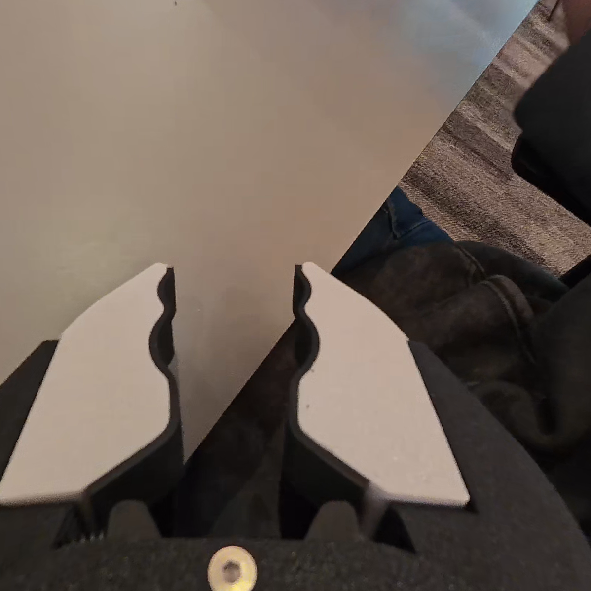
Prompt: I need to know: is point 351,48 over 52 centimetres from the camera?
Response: no

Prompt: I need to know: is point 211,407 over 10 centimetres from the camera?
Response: yes

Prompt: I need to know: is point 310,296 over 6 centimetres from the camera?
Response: yes

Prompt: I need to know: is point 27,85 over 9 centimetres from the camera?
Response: yes

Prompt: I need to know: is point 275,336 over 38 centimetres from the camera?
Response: no

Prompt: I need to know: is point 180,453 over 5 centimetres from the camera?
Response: yes

